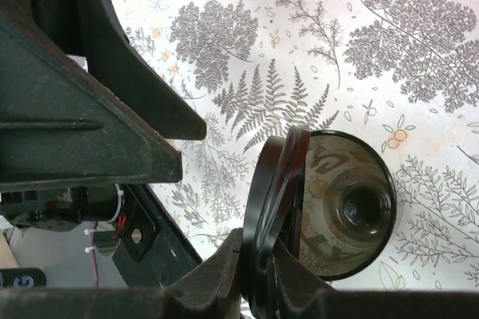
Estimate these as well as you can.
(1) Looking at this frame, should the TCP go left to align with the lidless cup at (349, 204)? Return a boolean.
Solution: False
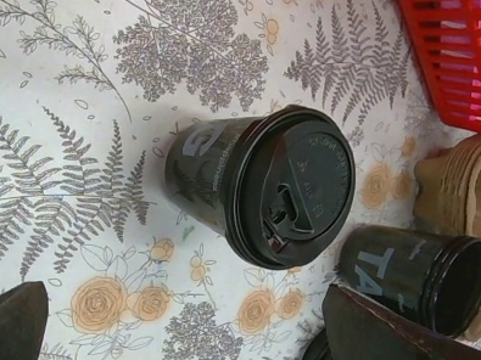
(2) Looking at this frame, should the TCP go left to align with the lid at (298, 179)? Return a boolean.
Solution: False
